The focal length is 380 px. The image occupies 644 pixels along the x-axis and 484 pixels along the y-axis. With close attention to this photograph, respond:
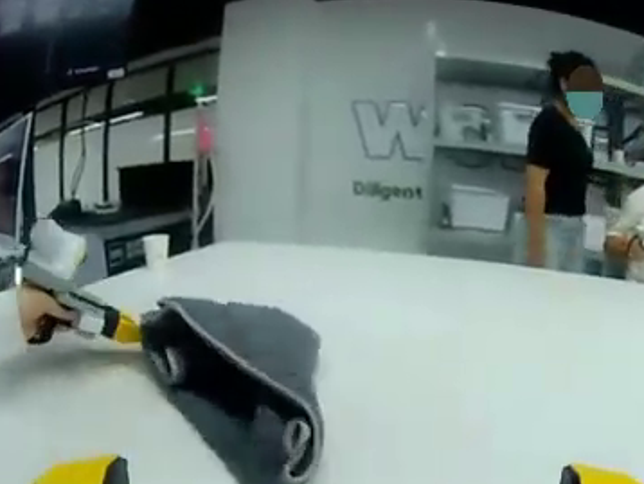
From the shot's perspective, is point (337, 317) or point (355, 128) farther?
point (355, 128)

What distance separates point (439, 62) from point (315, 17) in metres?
1.21

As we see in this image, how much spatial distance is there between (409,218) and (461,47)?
1.44 meters

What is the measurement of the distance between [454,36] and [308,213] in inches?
72.76

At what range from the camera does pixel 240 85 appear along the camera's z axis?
283.1cm

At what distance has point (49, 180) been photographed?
4183 millimetres

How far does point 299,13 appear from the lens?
2722 mm

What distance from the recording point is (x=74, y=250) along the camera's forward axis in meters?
0.39

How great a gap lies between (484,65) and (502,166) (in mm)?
825

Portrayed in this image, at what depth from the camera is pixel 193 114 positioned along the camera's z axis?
11.722 feet

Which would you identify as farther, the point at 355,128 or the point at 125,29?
the point at 355,128

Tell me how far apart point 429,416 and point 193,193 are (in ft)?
9.46

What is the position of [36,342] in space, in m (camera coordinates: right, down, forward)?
(-0.353, 0.109, 0.359)

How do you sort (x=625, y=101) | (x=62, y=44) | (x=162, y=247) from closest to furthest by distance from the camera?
(x=62, y=44)
(x=162, y=247)
(x=625, y=101)

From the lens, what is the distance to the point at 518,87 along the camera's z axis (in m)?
2.39

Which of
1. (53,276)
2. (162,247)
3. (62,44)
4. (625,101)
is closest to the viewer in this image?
(53,276)

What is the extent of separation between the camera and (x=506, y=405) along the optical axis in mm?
356

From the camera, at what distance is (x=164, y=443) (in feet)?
0.94

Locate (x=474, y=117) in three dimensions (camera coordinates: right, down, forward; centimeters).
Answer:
(93.1, -79.9, 215.7)

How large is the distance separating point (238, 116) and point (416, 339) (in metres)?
2.71

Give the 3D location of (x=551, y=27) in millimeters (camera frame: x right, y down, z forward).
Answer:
(1794, -1807, 2300)

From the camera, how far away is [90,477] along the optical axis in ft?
0.24

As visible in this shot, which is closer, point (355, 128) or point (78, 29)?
point (78, 29)
